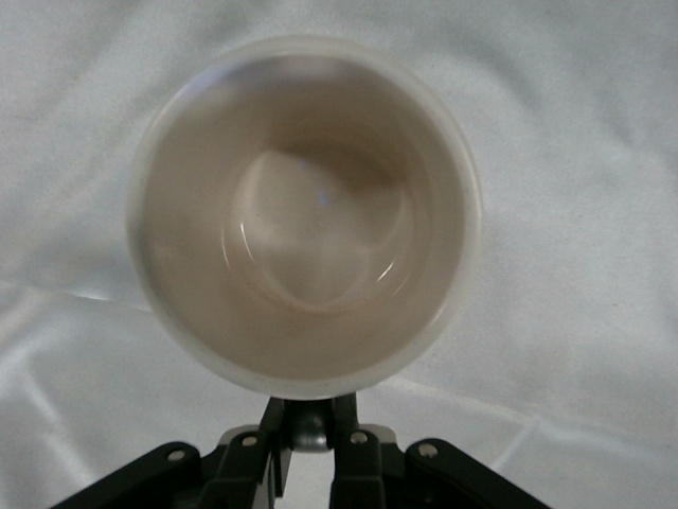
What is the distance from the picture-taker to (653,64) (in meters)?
0.214

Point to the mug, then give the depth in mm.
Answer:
[305,217], 184 mm

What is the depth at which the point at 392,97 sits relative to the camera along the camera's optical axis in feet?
0.499

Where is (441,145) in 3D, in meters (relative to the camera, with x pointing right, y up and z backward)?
(0.049, 0.054, -0.202)

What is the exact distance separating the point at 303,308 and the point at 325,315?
11 millimetres

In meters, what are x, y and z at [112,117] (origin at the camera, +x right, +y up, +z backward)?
(-0.134, 0.081, -0.238)

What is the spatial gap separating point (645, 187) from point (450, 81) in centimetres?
11.7

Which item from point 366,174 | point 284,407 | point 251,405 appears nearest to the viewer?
point 284,407

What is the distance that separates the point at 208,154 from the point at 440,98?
0.428 feet

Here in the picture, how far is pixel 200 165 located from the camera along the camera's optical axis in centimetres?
15.1

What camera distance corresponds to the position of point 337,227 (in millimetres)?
184

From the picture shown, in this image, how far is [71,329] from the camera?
0.238 metres

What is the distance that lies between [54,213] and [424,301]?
0.719 ft

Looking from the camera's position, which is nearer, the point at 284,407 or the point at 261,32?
the point at 284,407

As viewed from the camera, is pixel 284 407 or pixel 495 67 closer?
pixel 284 407

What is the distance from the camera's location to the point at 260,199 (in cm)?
18.2

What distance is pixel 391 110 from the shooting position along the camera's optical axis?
154 millimetres

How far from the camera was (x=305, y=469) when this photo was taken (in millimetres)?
228
